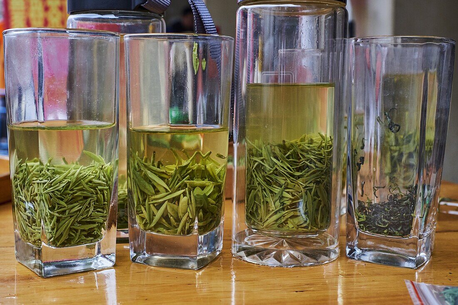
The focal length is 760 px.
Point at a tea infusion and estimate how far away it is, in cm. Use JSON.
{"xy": [289, 157], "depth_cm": 46.3}
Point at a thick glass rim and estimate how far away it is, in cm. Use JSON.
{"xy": [60, 32], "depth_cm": 42.6}
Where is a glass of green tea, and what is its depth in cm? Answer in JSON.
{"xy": [62, 147], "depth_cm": 43.5}
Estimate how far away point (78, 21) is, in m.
0.522
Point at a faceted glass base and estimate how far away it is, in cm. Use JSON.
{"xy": [284, 249], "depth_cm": 46.9}
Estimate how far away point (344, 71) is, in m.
0.473
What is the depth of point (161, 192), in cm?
45.1
